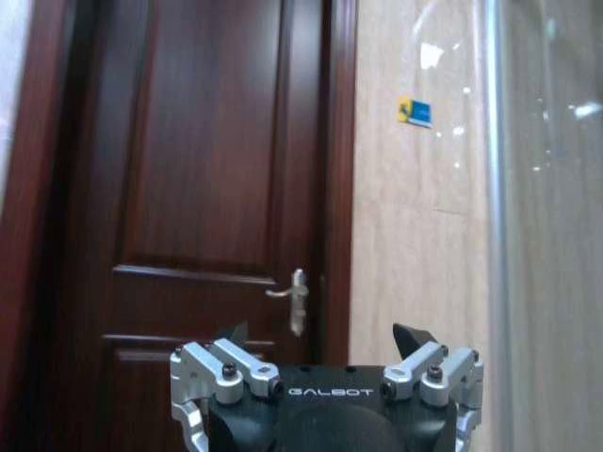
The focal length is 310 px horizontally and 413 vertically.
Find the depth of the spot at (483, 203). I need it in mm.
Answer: roughly 1037 millimeters
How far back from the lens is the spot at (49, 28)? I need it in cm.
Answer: roughly 74.5 centimeters
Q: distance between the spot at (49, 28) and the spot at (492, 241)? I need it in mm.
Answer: roughly 1341 millimeters
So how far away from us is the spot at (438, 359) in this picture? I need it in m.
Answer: roughly 0.150 meters
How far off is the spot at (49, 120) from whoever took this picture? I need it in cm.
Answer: roughly 72.3 centimeters
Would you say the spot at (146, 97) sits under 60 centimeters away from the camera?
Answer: no
